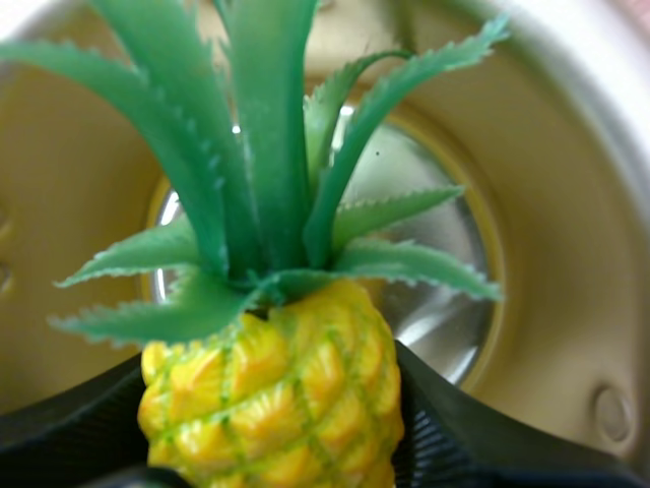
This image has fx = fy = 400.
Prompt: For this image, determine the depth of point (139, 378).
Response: 8.8 centimeters.

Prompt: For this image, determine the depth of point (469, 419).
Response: 7.0 centimeters.

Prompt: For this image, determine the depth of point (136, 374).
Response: 8.8 centimeters.

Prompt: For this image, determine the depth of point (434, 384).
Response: 8.5 centimeters.

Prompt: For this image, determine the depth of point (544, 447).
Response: 6.0 centimeters.

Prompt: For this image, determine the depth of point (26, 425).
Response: 6.7 centimeters.

